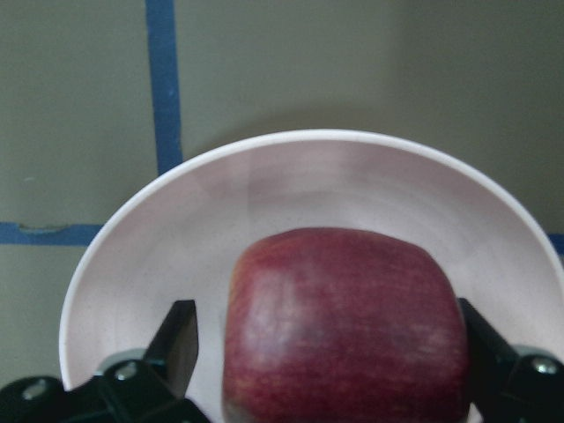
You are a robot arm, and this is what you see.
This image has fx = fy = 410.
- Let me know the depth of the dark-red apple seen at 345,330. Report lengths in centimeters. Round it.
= 10
